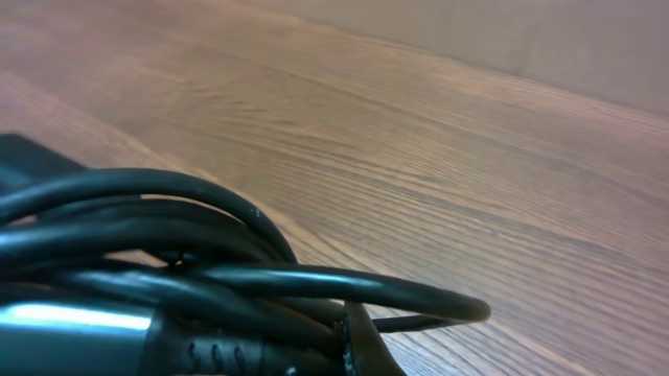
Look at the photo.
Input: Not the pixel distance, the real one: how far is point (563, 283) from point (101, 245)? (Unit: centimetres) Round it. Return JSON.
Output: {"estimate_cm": 33}
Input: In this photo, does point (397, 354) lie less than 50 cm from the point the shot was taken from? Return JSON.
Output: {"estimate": true}
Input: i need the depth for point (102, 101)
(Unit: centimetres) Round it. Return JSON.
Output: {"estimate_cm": 45}
